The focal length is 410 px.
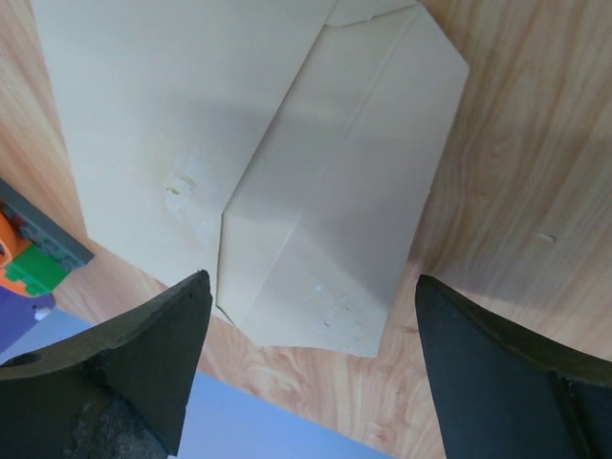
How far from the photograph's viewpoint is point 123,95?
0.487 ft

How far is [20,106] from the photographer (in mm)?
185

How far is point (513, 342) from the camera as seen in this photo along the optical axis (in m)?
0.085

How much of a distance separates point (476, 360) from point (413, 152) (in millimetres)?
56

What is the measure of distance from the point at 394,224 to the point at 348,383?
16.2 centimetres

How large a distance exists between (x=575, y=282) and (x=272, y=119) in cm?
10.5

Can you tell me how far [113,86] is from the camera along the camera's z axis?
147 millimetres

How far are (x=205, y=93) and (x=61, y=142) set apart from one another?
4.04 inches

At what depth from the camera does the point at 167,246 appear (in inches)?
8.80

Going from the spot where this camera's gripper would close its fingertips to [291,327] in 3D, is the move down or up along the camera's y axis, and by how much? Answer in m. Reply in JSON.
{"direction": "down", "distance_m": 0.035}

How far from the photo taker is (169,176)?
17.4 centimetres

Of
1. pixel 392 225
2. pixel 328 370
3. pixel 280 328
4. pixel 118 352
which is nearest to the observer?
pixel 118 352

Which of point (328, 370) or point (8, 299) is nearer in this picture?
point (328, 370)

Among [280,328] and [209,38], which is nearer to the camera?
[209,38]

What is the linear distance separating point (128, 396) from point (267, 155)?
84mm

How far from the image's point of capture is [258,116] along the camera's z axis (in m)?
0.128

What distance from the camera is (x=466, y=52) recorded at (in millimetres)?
90

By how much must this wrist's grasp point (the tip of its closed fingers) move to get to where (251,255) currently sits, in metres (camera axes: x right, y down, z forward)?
(-0.028, -0.007, 0.044)

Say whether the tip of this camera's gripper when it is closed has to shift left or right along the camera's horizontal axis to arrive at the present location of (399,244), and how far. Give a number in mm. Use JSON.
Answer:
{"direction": "right", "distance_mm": 30}

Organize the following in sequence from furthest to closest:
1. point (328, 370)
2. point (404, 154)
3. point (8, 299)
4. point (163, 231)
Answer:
1. point (8, 299)
2. point (328, 370)
3. point (163, 231)
4. point (404, 154)

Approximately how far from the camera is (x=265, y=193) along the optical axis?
6.10 inches

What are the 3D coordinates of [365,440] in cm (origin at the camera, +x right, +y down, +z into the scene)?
(5.0, 17.6, 33.9)

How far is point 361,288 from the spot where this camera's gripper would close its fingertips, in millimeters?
31

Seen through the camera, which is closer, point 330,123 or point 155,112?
point 330,123

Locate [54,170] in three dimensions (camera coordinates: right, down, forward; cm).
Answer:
(-13.0, -3.1, 21.7)

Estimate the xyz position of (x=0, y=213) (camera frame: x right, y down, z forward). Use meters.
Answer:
(-0.184, -0.010, 0.252)

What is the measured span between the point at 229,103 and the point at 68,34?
61mm
